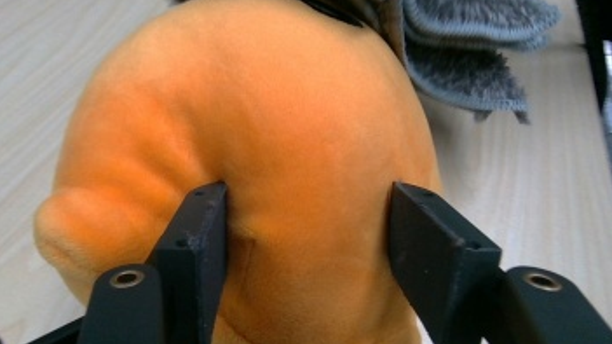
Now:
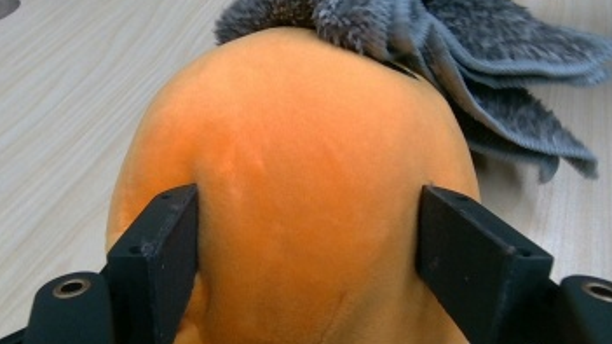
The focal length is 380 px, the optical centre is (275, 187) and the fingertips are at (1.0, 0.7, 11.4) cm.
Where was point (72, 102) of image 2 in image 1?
[36, 82]
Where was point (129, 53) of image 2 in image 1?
[98, 35]
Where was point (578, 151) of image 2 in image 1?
[509, 103]
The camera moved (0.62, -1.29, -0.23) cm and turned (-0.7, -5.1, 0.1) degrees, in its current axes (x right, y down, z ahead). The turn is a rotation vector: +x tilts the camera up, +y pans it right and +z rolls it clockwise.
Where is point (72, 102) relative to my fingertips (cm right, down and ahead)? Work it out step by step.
Same point in image 1: (36, 82)
Lens distortion: small
Without the rotation = (36, 82) rotated by (0.7, 5.1, -0.1) degrees = (80, 83)
Shift in y = 83 - 102 = -19 px
Pixels from centre = 83 - 187 = -104 px
Depth = (focal length × move down - pixels from centre × move ahead) / shift = (380 × (-1.29) - (-104) × (-0.23)) / (-19) = (-490.2 - 23.92) / (-19) = -514.12 / (-19) = 27.1 cm
Right of the camera = (x - centre x) × depth / focal length = (72 - 275) × 27.1 / 380 = -14.5 cm
Down from the camera = (y - centre y) × depth / focal length = (102 - 187) × 27.1 / 380 = -6.1 cm
Offset = (right, down, depth) - fingertips = (-14.5, -6.1, 27.1) - (1.0, 0.7, 11.4) = (-15.5, -6.8, 15.7) cm
Between the fingers? no
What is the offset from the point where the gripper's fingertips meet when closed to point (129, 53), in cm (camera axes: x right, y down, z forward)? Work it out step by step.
Same point in image 1: (98, 35)
Lens distortion: small
Without the rotation = (98, 35) rotated by (0.7, 5.1, -0.1) degrees = (137, 35)
Shift in y = 35 - 53 = -18 px
Pixels from centre = 35 - 187 = -152 px
Depth = (focal length × move down - pixels from centre × move ahead) / shift = (380 × (-1.29) - (-152) × (-0.23)) / (-18) = (-490.2 - 34.96) / (-18) = -525.16 / (-18) = 29.2 cm
Right of the camera = (x - centre x) × depth / focal length = (129 - 275) × 29.2 / 380 = -11.2 cm
Down from the camera = (y - centre y) × depth / focal length = (53 - 187) × 29.2 / 380 = -10.3 cm
Offset = (right, down, depth) - fingertips = (-11.2, -10.3, 29.2) - (1.0, 0.7, 11.4) = (-12.2, -11.0, 17.8) cm
Between the fingers? no
